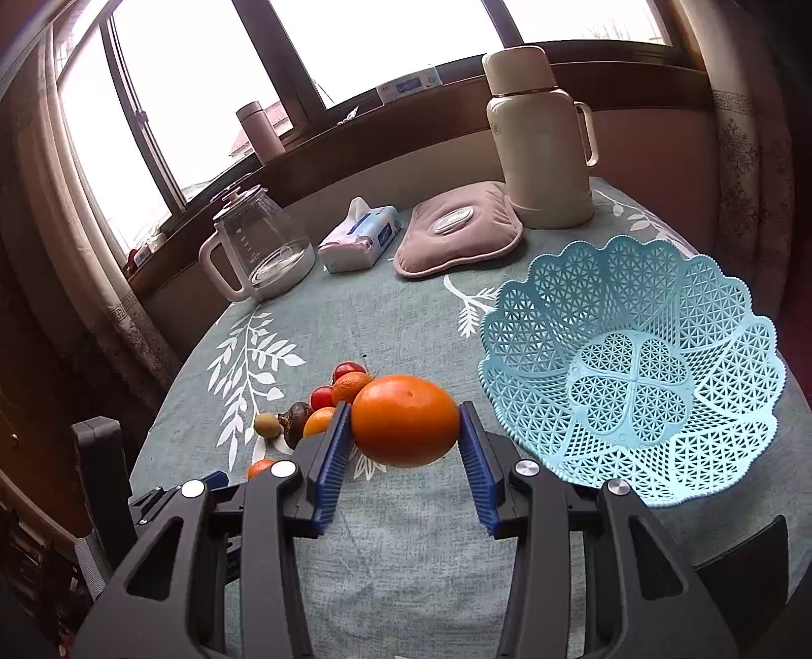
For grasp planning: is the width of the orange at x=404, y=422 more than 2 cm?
yes
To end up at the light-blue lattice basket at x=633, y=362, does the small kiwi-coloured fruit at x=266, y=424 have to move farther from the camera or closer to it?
closer
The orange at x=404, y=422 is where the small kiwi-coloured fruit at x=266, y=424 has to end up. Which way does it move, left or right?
right
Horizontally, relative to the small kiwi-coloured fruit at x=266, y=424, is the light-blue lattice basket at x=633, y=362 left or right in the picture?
right
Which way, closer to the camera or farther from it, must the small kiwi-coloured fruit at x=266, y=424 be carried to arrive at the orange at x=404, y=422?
closer
